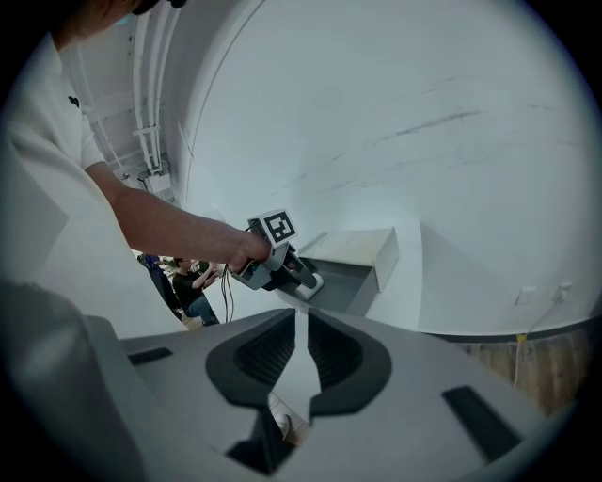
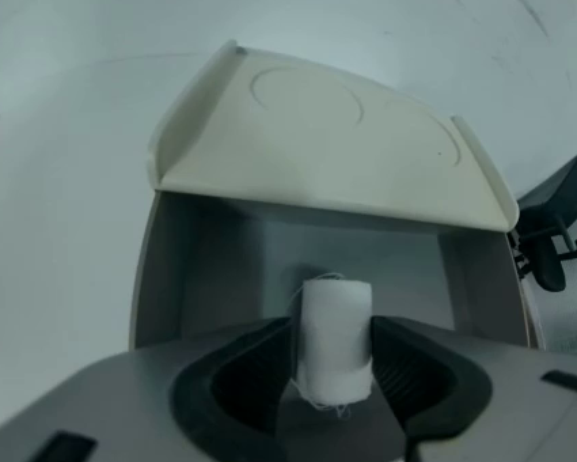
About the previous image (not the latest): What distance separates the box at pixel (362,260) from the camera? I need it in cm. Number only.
25.5
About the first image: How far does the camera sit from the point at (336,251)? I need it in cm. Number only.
33.3
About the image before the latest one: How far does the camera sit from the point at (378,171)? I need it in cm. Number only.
41.5
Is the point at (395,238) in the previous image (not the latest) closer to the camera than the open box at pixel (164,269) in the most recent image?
No.
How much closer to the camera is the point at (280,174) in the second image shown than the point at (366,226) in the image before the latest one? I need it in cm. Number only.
45.5
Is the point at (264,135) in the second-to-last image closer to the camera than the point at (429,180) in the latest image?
No.
